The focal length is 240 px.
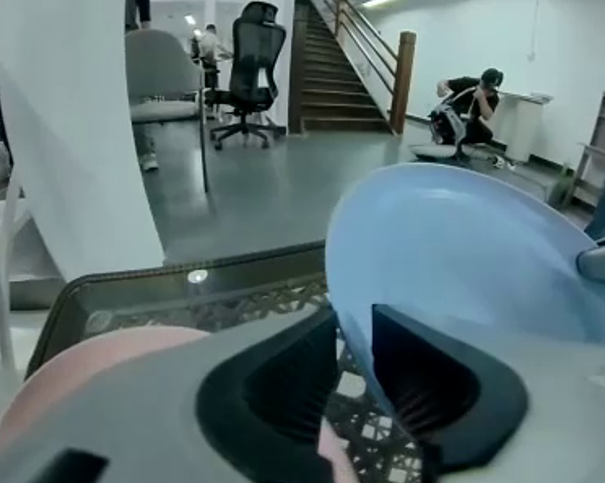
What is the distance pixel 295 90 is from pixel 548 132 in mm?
3048

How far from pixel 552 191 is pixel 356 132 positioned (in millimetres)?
2198

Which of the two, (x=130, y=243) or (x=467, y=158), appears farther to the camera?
(x=467, y=158)

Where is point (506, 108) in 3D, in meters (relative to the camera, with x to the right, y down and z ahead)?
(2.570, -1.615, 2.126)

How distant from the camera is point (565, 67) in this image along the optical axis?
4.252 feet

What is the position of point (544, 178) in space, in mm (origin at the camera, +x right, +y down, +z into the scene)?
(2348, -514, 1644)

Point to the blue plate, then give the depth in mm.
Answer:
(470, 259), 144 mm

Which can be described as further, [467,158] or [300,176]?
[467,158]

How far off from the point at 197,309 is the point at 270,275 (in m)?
0.093

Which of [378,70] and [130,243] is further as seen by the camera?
[378,70]

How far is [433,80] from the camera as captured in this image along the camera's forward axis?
3.149 meters

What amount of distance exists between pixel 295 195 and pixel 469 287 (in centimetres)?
122.8

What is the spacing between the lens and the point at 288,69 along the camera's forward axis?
6.568 ft

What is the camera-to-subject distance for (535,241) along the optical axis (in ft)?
0.442

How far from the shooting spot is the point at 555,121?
1.676 metres

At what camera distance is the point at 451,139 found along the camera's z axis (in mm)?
1797

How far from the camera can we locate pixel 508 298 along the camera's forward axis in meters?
0.134

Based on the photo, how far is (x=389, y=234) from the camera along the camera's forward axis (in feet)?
0.466
